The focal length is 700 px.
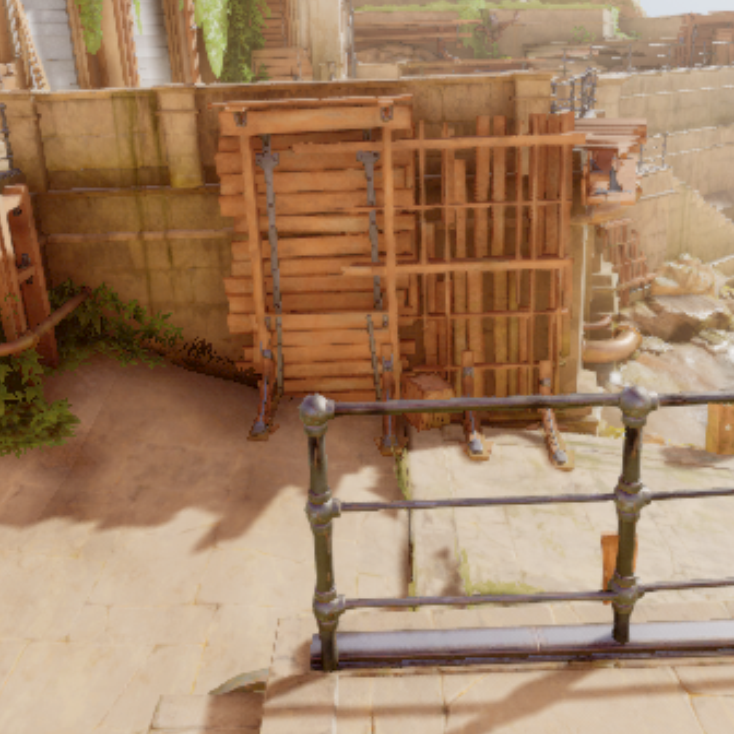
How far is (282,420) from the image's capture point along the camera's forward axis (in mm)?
10577

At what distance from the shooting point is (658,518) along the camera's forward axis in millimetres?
9636

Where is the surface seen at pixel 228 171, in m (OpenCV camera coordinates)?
(-2.05, -2.94, 10.08)

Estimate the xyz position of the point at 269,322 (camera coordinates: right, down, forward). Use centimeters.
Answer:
(-148, -76, 1077)

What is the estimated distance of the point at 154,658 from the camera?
23.1 feet

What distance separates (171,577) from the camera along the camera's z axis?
7.93 metres

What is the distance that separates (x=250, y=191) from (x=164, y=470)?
3.99 metres

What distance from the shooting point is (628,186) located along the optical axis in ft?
34.9

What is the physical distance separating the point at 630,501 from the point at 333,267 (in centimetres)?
866

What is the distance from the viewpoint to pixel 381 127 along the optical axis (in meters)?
9.78

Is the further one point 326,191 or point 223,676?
point 326,191

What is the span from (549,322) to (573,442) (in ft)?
6.19

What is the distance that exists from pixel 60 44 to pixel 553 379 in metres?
13.2

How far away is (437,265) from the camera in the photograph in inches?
409

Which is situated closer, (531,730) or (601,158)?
(531,730)

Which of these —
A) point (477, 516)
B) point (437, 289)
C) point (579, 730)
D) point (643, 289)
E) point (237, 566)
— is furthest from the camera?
point (643, 289)

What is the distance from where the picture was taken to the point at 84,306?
11096mm

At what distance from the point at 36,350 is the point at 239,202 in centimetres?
363

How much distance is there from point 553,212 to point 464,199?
138cm

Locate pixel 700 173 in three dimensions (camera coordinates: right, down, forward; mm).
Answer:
(12388, -7260, 24819)

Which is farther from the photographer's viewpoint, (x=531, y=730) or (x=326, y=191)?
(x=326, y=191)

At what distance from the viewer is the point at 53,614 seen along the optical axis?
24.4ft

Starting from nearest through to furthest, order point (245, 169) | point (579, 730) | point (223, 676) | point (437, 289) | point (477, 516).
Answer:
point (579, 730), point (223, 676), point (477, 516), point (245, 169), point (437, 289)
